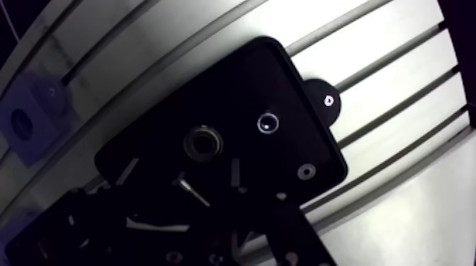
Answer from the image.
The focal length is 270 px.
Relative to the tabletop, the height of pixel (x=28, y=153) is 2.6 centimeters.
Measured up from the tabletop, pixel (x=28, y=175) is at 0.0 centimeters.
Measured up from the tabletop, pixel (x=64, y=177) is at 0.0 centimeters.
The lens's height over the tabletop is 22.2 centimeters.
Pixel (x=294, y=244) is 15.1 centimeters above the tabletop.
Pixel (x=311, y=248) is 15.4 centimeters above the tabletop.
